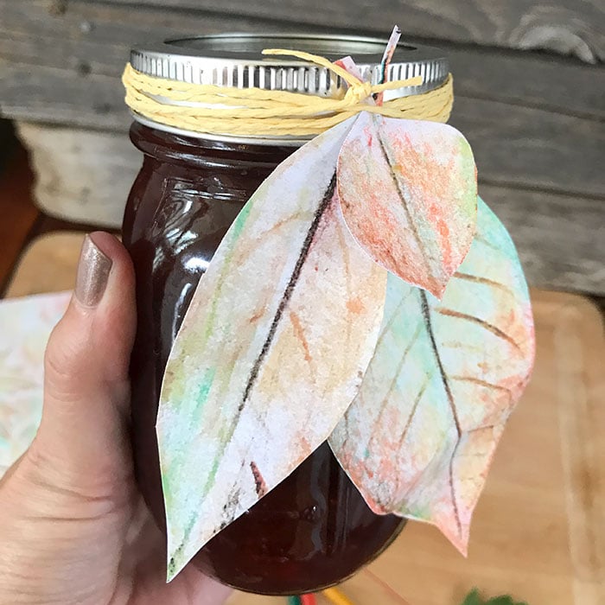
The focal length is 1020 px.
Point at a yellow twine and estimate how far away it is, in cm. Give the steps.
Pixel: (275, 103)
Endpoints: (127, 103), (451, 103)
Size in the image = 451 - 127 = 324 px
Actual size: about 7.0 cm
Distance from the camera = focal length * actual size / size in the image = 1020 * 7.0 / 324 = 22.0 cm
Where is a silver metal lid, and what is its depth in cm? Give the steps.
Pixel: (283, 70)
Endpoints: (130, 62), (447, 65)
Size in the image = sqrt((447 - 130)^2 + (65 - 62)^2) = 317 px
Actual size: about 7.0 cm
Distance from the camera = focal length * actual size / size in the image = 1020 * 7.0 / 317 = 22.5 cm
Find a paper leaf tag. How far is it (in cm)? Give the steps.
Pixel: (264, 350)
Endpoints: (175, 575), (351, 122)
Size in the image = sqrt((351 - 175)^2 + (575 - 122)^2) = 486 px
Actual size: about 10.5 cm
Distance from the camera = focal length * actual size / size in the image = 1020 * 10.5 / 486 = 22.0 cm
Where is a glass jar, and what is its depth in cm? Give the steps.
Pixel: (166, 286)
Endpoints: (192, 40), (278, 593)
Size in the image = sqrt((278 - 192)^2 + (593 - 40)^2) = 560 px
Actual size: about 13.7 cm
Distance from the camera = focal length * actual size / size in the image = 1020 * 13.7 / 560 = 25.0 cm
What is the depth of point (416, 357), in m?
0.242
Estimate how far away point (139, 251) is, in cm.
25.4
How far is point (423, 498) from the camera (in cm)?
25.5
